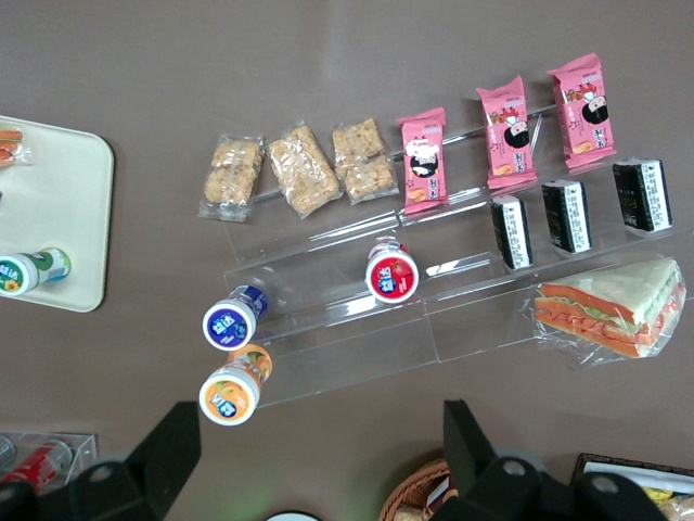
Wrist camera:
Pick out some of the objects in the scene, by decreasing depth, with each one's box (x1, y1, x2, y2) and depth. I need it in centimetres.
1. clear plastic display stand: [0, 431, 98, 494], 67.3 cm
2. brown wicker basket: [378, 459, 450, 521], 64.2 cm
3. red can: [1, 440, 73, 493], 63.7 cm
4. clear plastic display stand: [223, 106, 694, 406], 62.5 cm
5. white tray: [0, 116, 114, 313], 60.5 cm
6. pink snack package: [397, 107, 448, 215], 50.3 cm
7. pink snack package: [476, 76, 537, 189], 50.2 cm
8. pink snack package: [548, 53, 616, 169], 48.5 cm
9. red can: [365, 238, 420, 304], 43.3 cm
10. wrapped sandwich: [535, 258, 685, 357], 34.7 cm

